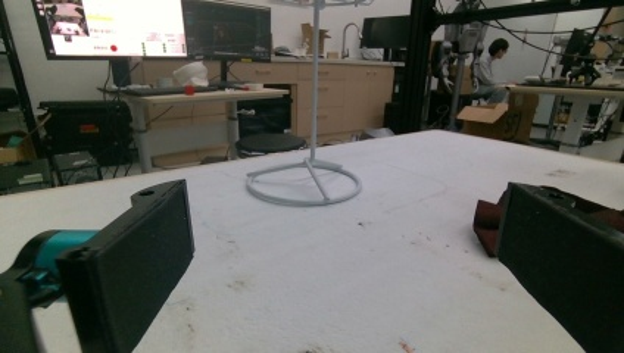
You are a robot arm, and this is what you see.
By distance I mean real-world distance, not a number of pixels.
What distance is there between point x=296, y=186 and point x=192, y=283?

The 3D distance between point x=296, y=186 and point x=192, y=283 comes to 19.1 cm.

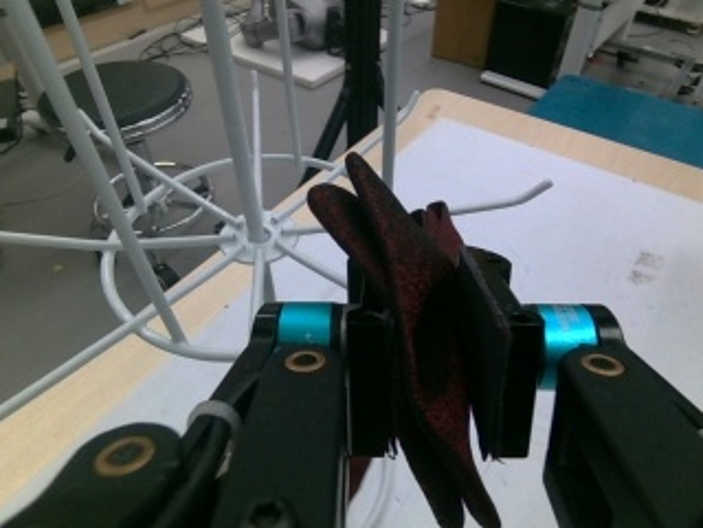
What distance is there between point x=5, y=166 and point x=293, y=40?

The 3D distance between point x=5, y=166 and point x=293, y=40 comes to 125.9 cm.

